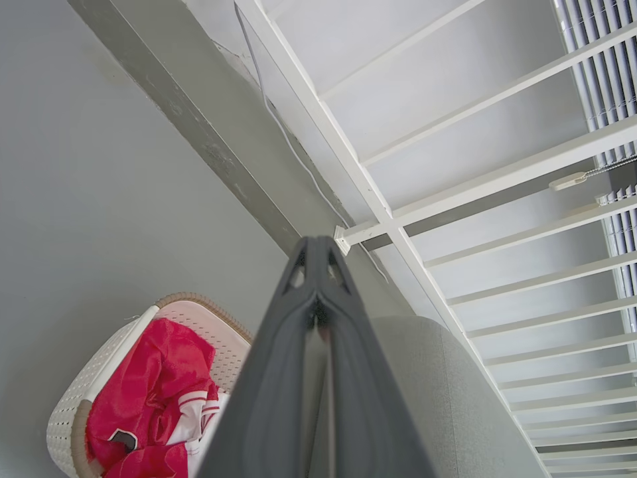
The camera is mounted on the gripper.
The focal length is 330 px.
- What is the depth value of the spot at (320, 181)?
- 104 cm
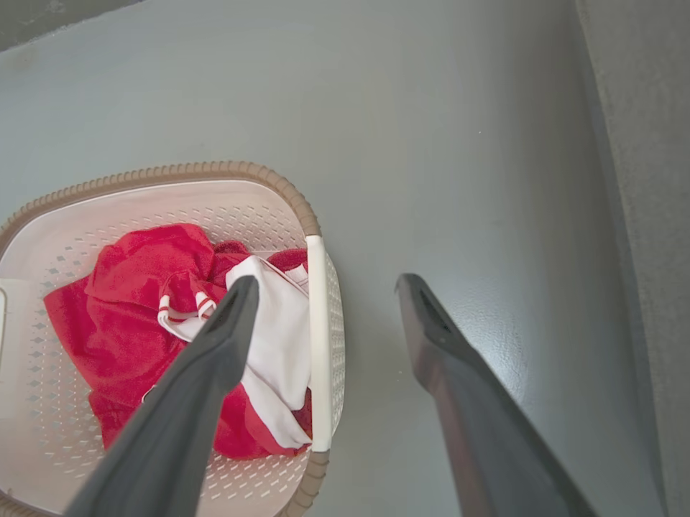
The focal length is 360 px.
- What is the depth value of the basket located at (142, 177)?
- 23 cm
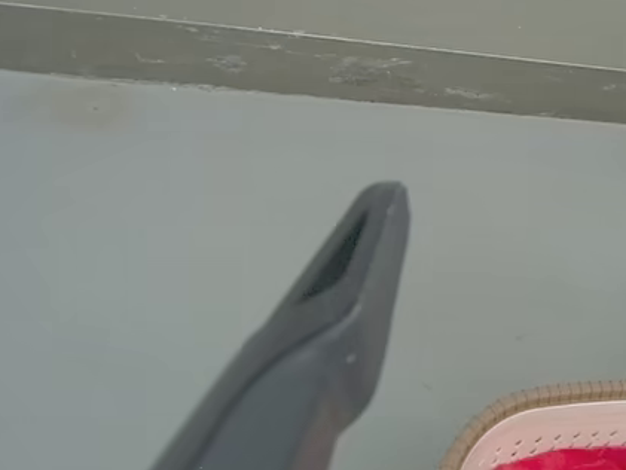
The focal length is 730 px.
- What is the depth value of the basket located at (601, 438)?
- 41 cm
